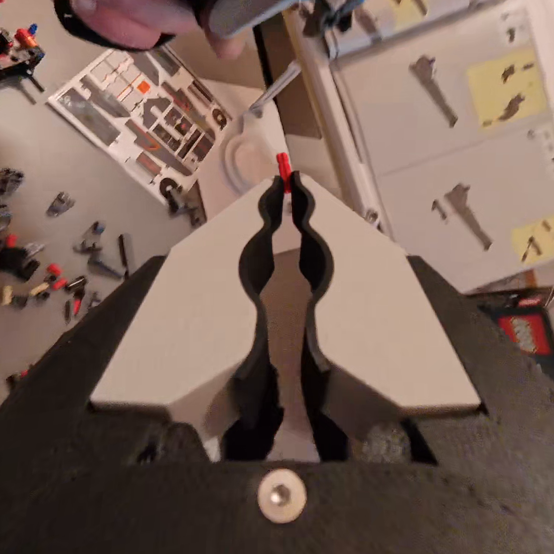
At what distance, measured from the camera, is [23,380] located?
7.1 cm

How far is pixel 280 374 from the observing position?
19.60 inches

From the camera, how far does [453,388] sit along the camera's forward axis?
6.9 centimetres

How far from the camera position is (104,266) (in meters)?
0.356

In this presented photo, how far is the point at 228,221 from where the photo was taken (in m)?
0.105

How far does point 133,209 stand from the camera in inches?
15.22

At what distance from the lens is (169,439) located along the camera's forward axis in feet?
0.208

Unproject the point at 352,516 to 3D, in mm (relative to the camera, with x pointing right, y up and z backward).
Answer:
(9, -27, -53)

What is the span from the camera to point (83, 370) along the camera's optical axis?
72mm

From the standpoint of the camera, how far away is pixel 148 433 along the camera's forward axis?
0.065 metres

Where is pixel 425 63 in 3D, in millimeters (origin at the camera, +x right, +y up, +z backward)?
(135, 198, -338)
